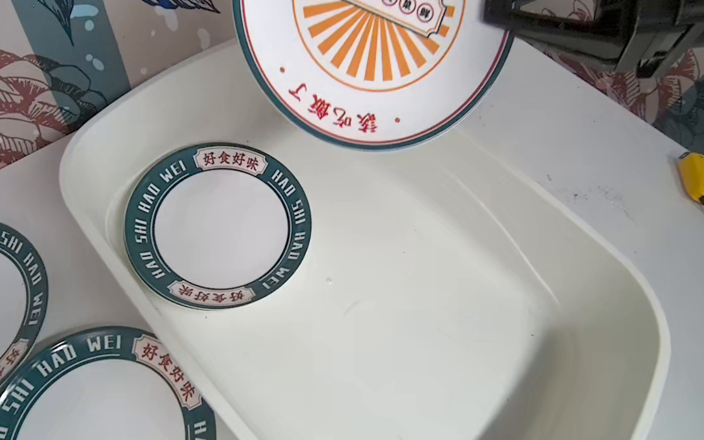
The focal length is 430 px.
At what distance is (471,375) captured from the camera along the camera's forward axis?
41.4cm

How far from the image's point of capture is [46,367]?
31.1 cm

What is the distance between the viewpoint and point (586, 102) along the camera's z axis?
2.212 ft

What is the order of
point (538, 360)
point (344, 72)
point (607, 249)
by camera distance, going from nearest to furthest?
1. point (344, 72)
2. point (607, 249)
3. point (538, 360)

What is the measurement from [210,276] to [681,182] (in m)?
0.579

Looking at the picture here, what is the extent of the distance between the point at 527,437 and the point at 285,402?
0.679 feet

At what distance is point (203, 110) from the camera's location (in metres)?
0.465

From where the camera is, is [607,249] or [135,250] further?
[607,249]

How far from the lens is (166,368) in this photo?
13.25 inches

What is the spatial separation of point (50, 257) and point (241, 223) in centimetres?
18.6

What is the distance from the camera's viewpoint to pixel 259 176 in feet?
1.496

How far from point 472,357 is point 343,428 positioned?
0.139 m

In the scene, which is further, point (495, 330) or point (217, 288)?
point (495, 330)

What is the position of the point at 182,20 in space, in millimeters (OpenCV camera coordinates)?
(-207, -225, 515)

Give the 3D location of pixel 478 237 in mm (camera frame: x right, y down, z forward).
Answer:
(123, 18, 478)

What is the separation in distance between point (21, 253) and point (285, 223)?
251 millimetres

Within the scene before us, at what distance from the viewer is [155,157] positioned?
0.434 metres

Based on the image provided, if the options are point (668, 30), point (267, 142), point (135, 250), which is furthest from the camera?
point (267, 142)

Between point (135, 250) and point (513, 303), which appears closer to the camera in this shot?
point (135, 250)

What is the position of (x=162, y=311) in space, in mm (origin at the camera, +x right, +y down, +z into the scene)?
(-170, 77, 363)

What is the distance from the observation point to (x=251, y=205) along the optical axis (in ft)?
1.444

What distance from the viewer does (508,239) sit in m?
0.467

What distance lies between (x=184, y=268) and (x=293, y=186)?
0.137 meters
